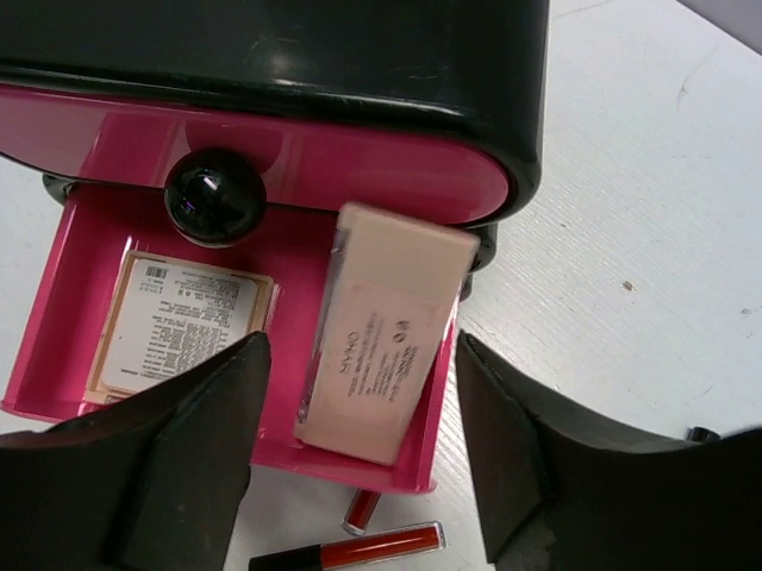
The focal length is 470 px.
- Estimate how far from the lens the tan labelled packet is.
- The camera is 207 mm from the tan labelled packet.
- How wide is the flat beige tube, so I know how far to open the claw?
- The flat beige tube: about 45 mm.
